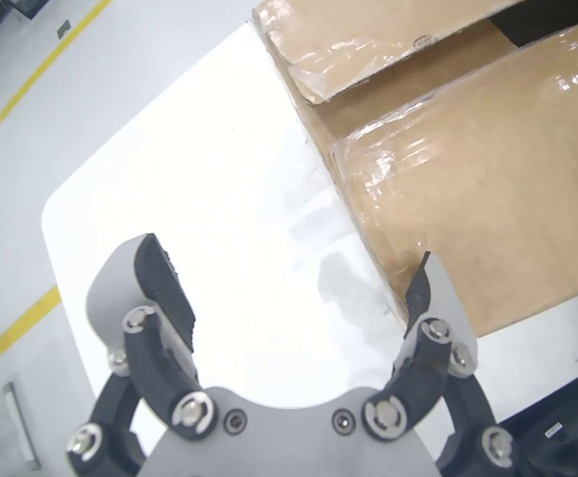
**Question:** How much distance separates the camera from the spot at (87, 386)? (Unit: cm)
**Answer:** 111.4 centimetres

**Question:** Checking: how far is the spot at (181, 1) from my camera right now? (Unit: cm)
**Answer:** 127.7 centimetres

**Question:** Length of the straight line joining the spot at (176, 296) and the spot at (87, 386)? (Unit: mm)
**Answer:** 1494 millimetres

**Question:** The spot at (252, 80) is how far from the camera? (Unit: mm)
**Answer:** 357 millimetres

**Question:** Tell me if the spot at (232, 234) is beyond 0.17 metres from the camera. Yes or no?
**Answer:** yes

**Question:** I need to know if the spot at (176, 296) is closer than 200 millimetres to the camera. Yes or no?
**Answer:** yes

